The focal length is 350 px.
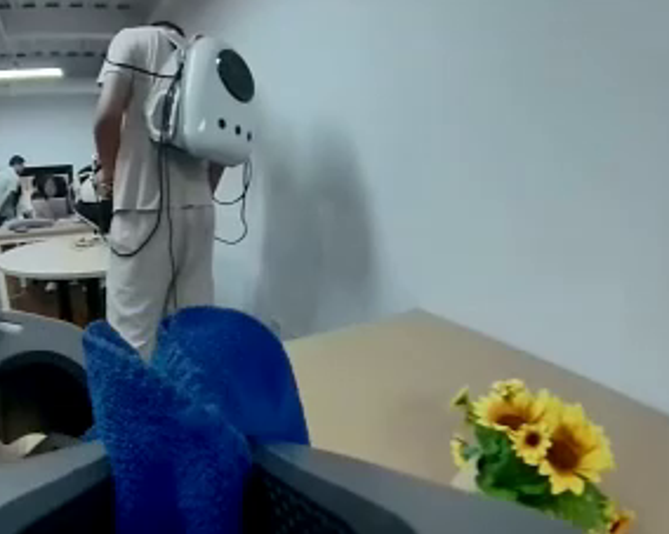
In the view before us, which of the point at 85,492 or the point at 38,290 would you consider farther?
the point at 38,290

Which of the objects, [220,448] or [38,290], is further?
[38,290]

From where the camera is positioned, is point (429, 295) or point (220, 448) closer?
point (220, 448)

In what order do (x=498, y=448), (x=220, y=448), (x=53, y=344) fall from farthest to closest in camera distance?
(x=498, y=448), (x=53, y=344), (x=220, y=448)

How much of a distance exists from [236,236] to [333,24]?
3.678 ft

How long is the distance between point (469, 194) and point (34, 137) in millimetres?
4540

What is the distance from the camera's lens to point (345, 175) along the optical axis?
120.2 cm

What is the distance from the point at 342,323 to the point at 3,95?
4549 mm

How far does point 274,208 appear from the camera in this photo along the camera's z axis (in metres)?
1.538

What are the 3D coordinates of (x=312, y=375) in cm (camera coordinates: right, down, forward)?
(-3.4, 19.5, 64.2)

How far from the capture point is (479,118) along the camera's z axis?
841 millimetres

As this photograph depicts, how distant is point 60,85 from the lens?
3.123 metres

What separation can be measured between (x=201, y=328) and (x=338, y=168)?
3.852 ft

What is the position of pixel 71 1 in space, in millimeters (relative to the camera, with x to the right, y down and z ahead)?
(-2209, -2574, 2232)

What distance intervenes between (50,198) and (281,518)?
3377 millimetres

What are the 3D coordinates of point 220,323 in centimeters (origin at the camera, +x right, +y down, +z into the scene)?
(-3.5, 1.8, 10.7)

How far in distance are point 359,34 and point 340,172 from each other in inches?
17.64

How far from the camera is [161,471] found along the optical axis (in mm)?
71

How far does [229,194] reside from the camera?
1.815 meters

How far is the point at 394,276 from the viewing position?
110.5cm

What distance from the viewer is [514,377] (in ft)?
2.332

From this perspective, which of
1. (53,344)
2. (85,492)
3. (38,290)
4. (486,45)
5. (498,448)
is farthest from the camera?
(38,290)

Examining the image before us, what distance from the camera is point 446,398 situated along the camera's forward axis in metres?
0.623
